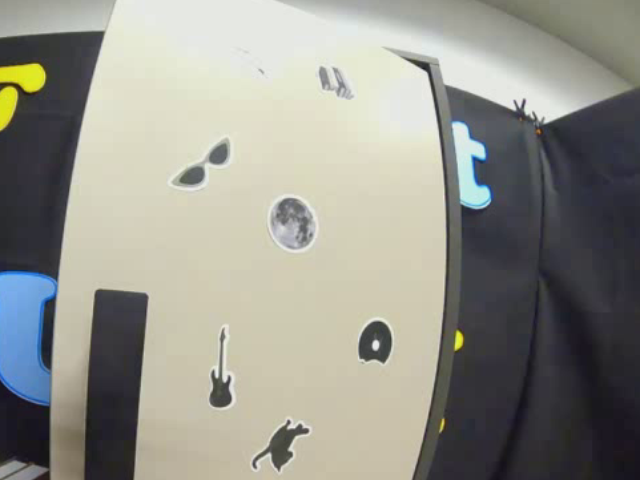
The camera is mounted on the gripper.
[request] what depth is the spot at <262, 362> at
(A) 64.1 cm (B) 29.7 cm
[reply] B
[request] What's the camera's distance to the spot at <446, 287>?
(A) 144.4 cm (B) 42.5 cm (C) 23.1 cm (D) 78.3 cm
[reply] B
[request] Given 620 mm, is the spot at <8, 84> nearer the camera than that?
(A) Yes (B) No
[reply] B
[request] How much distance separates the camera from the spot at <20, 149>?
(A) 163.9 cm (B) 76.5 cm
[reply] B
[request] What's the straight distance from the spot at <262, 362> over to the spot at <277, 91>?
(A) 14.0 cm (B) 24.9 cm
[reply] B
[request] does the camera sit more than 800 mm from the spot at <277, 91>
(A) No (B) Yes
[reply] A
